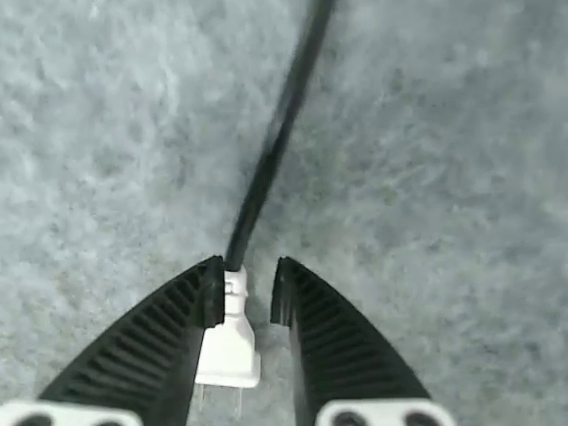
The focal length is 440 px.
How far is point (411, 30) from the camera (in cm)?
11.3
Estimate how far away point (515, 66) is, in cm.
11.5
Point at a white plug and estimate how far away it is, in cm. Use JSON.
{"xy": [227, 348], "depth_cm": 13.5}
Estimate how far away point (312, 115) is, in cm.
12.2
